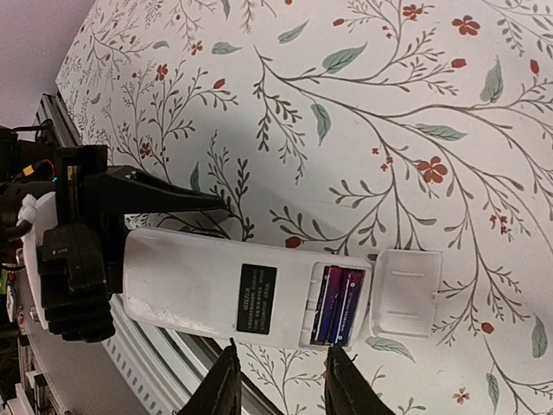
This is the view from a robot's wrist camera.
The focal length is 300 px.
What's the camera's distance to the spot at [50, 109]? 0.414 m
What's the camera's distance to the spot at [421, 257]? 0.143 m
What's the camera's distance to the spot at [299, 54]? 0.182 m
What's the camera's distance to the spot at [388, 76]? 0.155 m
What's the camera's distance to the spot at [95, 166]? 0.169 m
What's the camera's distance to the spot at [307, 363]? 0.170 m
